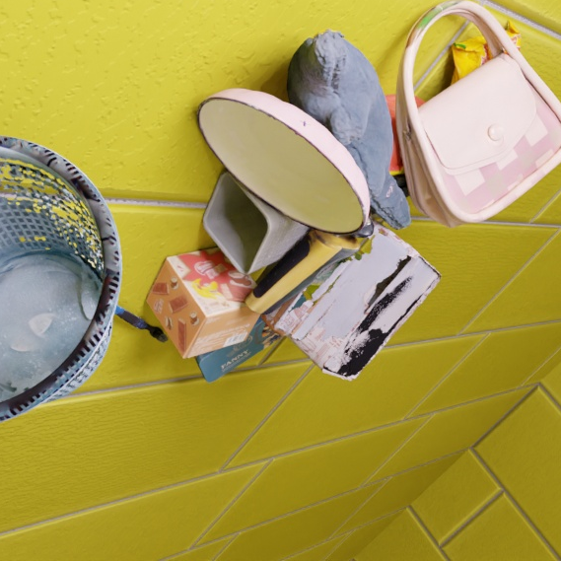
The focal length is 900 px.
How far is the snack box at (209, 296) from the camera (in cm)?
106.2
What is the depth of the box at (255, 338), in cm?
121.7
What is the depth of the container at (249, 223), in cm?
101.1
